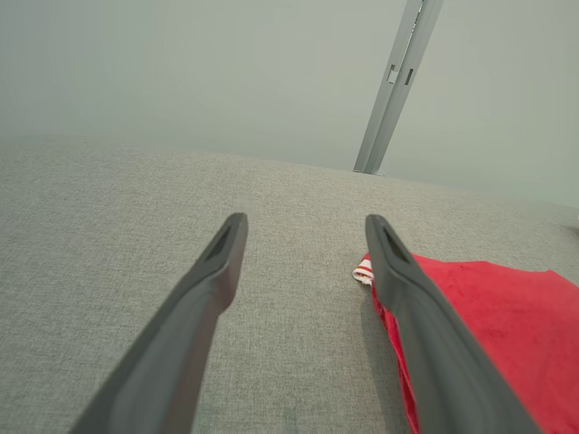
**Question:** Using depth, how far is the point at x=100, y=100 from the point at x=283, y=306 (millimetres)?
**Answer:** about 688mm

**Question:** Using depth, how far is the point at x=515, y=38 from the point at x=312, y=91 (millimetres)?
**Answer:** about 460mm

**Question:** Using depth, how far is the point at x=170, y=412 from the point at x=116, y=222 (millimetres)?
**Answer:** about 242mm

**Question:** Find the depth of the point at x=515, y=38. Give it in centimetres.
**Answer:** about 60.1cm

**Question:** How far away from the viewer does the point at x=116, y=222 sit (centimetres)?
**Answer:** about 25.9cm

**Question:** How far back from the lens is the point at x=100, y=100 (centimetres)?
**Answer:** about 64.9cm

